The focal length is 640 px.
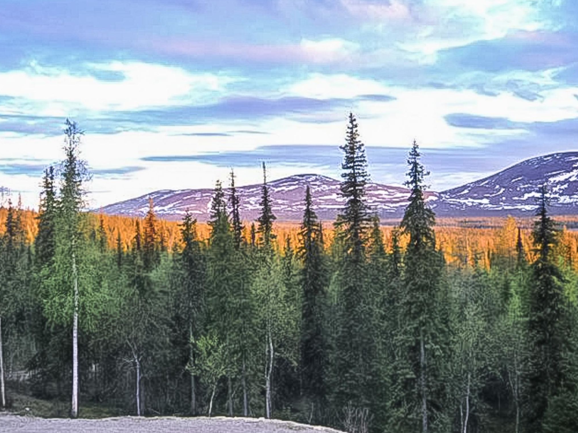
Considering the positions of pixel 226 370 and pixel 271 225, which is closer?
pixel 226 370

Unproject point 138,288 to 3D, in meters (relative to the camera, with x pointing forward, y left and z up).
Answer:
(42.54, 9.98, -4.77)

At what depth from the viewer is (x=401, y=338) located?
1340 inches

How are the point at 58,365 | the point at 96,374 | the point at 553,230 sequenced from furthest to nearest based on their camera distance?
1. the point at 96,374
2. the point at 58,365
3. the point at 553,230

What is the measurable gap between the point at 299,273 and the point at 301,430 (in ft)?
61.5

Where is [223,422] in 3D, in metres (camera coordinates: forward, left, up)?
(27.74, 2.85, -8.92)

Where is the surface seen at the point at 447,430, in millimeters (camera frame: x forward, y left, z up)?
(34497, -8530, -11515)

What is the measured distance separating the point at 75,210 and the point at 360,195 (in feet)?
57.4

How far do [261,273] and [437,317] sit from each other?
1057 cm

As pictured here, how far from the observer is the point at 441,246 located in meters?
69.7

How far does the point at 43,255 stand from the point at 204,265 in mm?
11962

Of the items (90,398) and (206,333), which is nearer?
(206,333)

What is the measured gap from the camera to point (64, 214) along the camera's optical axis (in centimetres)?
3204

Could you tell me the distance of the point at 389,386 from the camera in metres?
37.6

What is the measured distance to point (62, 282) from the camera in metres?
32.6

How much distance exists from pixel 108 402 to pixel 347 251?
21818 millimetres

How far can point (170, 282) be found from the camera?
4470 centimetres

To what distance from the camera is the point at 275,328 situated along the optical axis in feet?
128

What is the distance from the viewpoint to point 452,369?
131 ft

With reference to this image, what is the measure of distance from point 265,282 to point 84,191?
38.9 ft

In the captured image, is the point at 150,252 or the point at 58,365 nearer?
the point at 58,365

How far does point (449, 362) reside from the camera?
3656 centimetres

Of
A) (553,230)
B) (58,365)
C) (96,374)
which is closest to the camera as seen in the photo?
(553,230)
